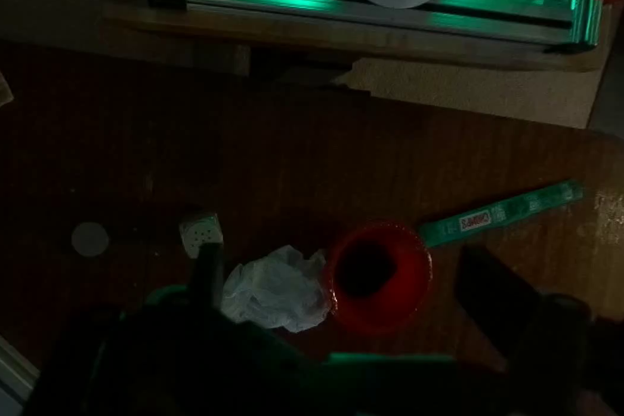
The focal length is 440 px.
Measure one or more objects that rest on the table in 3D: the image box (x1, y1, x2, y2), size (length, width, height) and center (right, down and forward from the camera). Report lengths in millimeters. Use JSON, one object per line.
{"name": "red cup", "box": [323, 221, 432, 335], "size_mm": [144, 133, 44], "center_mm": [83, 91, 596]}

